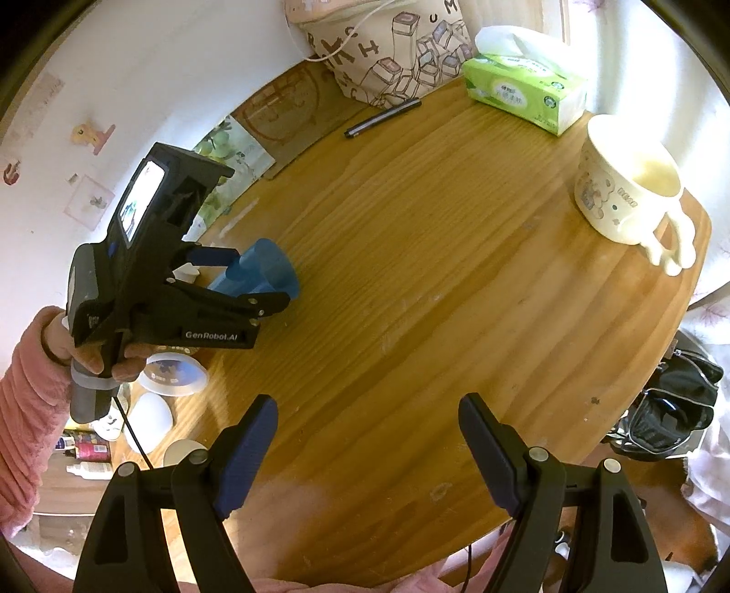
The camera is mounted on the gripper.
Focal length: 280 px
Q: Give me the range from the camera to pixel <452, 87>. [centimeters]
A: 28 cm
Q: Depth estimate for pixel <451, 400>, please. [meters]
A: 0.19 m
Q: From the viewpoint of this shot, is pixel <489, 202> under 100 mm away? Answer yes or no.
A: No
